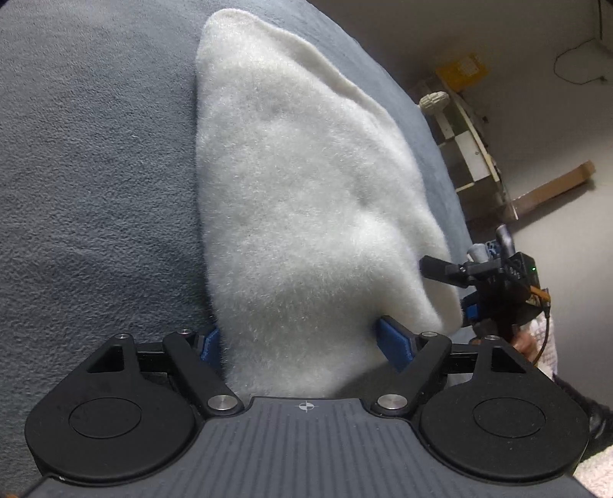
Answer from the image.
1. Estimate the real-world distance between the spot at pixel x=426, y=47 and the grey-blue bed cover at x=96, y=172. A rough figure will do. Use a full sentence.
distance from the spot at pixel x=426, y=47 to the grey-blue bed cover at x=96, y=172 is roughly 73 inches
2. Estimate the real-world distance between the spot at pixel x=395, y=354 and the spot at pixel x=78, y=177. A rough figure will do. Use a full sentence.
distance from the spot at pixel x=395, y=354 to the spot at pixel x=78, y=177 is roughly 7 inches
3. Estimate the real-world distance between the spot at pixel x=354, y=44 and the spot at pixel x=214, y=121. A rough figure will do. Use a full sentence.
distance from the spot at pixel x=354, y=44 to the spot at pixel x=214, y=121 is roughly 28 inches
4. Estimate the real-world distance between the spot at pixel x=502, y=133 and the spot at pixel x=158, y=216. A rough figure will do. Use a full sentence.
distance from the spot at pixel x=502, y=133 to the spot at pixel x=158, y=216 is roughly 85 inches
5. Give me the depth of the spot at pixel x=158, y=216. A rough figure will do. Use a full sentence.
The photo places the spot at pixel x=158, y=216 at a depth of 5 inches.
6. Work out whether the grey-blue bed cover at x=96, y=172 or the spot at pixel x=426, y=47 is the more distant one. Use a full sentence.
In terms of distance to the camera, between the grey-blue bed cover at x=96, y=172 and the spot at pixel x=426, y=47 the larger belongs to the spot at pixel x=426, y=47.
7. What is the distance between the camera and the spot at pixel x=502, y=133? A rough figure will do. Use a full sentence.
The camera sees the spot at pixel x=502, y=133 at a depth of 60 inches.
